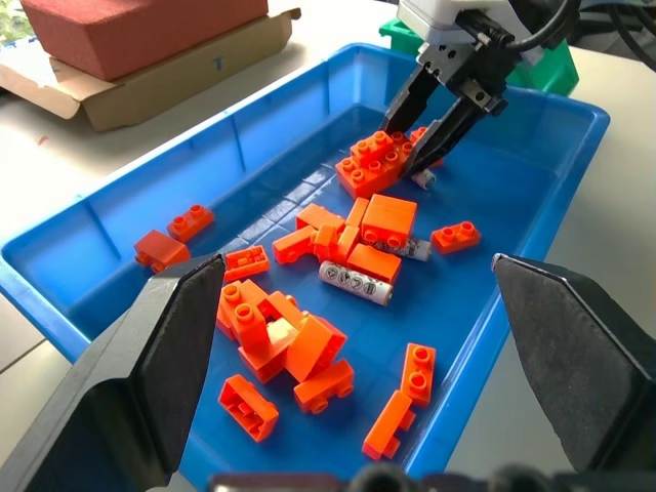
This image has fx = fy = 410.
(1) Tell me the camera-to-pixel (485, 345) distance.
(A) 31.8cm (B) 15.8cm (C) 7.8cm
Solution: B
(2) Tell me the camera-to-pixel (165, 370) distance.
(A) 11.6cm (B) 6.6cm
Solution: B
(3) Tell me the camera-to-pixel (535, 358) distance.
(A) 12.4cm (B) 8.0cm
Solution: B
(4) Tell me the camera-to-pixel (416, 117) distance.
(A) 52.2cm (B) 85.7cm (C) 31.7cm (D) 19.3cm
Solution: C
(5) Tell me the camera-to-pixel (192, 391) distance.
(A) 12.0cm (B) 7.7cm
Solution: B
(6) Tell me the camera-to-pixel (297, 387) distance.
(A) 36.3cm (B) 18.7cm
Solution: B
